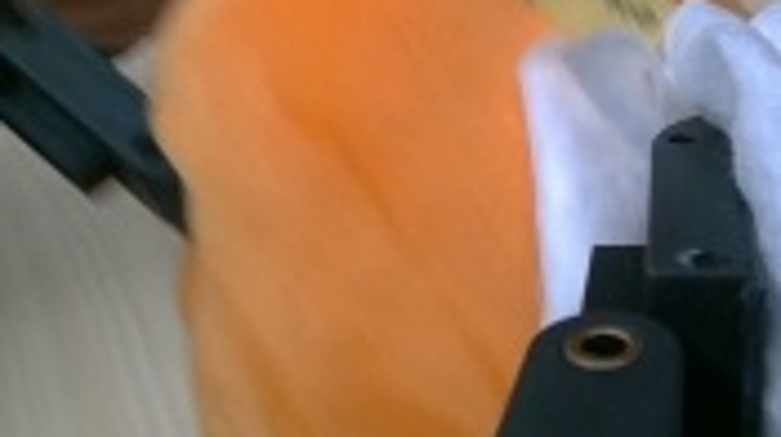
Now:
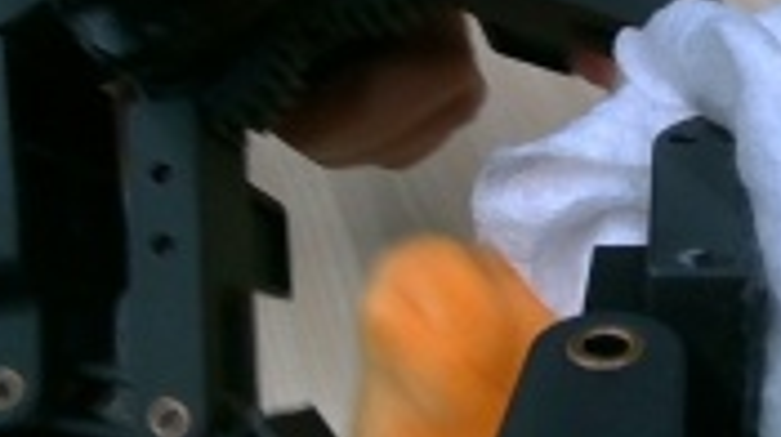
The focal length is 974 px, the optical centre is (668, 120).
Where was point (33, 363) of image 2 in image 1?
moved
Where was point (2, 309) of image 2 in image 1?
moved
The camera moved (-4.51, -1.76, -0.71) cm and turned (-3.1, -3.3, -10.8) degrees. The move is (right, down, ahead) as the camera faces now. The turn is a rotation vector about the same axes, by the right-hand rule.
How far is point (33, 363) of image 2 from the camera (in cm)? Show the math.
Match in image 1: it moved, so can't triangulate
Estimated depth ≈ 12.7 cm
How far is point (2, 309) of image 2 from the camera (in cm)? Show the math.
Match in image 1: it moved, so can't triangulate
Estimated depth ≈ 12.9 cm
